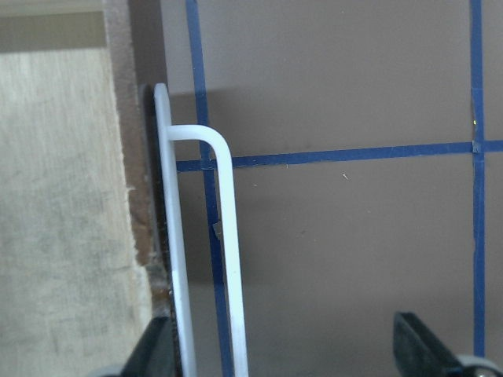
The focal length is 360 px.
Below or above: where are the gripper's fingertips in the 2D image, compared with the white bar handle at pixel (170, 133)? below
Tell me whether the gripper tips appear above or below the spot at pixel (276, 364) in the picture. above
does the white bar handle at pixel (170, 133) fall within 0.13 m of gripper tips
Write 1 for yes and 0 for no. 1
